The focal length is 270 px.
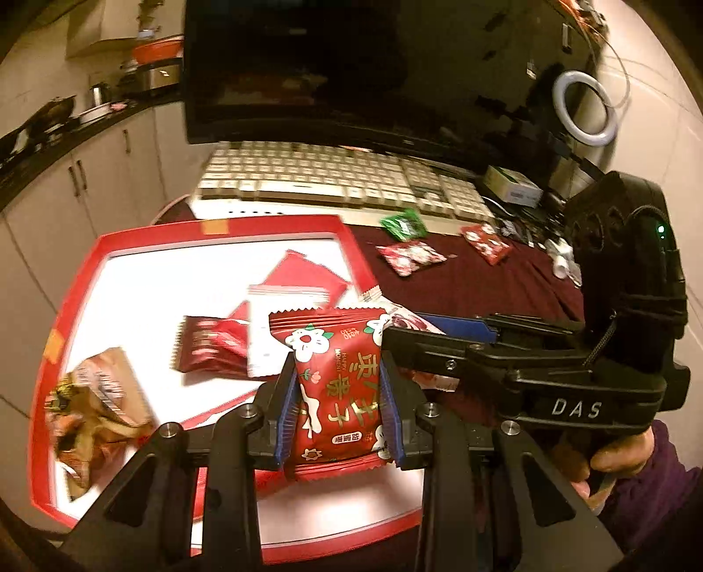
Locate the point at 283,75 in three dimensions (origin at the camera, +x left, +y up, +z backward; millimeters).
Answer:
(78, 299, -285)

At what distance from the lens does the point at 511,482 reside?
0.149ft

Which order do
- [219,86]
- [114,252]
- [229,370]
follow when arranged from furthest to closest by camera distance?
[219,86] → [114,252] → [229,370]

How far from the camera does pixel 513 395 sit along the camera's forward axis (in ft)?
0.236

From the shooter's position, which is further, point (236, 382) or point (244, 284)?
point (244, 284)

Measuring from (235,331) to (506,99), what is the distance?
1.735 ft

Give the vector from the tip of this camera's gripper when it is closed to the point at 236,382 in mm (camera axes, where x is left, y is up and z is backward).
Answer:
(66, -24, -30)

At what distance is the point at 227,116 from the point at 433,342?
0.402 metres

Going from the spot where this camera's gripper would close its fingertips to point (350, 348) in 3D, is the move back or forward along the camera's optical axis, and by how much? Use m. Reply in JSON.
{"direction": "back", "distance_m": 0.024}

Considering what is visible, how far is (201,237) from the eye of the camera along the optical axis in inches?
9.49

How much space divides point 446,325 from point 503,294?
0.578 feet

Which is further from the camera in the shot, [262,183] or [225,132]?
[225,132]

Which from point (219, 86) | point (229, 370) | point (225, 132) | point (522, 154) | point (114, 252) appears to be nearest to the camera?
point (229, 370)

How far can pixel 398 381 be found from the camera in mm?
97

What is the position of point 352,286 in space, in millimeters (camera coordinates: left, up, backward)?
(-11, 3, -239)

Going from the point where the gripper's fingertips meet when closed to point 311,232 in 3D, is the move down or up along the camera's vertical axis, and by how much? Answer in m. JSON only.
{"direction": "up", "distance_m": 0.093}

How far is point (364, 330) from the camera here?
0.373 ft

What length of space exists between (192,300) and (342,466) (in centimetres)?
17.2

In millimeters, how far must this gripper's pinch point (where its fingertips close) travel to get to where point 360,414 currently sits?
33

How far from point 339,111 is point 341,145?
0.059 m

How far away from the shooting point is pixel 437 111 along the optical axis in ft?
1.162

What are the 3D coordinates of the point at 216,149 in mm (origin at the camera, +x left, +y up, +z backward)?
(177, 203, -327)

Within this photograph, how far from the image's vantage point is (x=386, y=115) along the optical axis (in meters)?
0.358

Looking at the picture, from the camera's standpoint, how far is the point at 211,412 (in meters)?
0.140

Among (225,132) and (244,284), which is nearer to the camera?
(244,284)

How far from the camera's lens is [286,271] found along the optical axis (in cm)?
21.2

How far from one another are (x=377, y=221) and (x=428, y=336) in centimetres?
23.8
